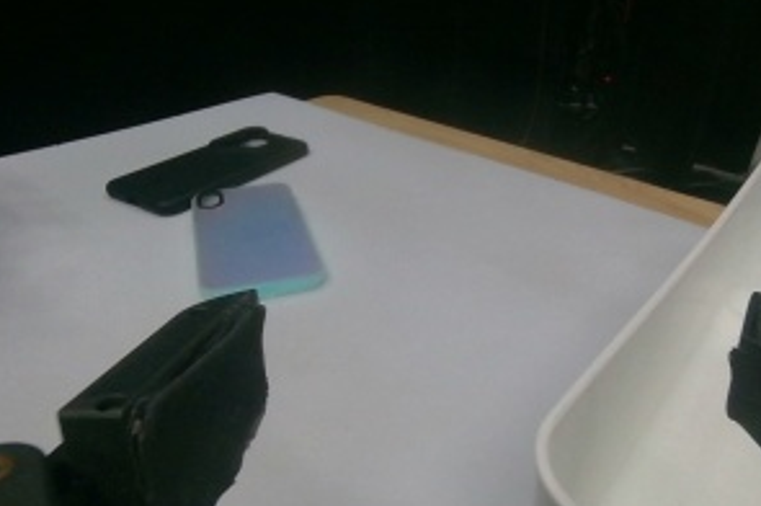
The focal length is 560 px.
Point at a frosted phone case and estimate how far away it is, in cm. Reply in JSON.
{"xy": [256, 251], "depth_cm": 36.3}
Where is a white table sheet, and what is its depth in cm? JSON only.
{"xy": [496, 267], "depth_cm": 36.8}
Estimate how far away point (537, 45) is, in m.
1.48
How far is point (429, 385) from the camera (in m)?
0.28
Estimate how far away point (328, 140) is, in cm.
55.9
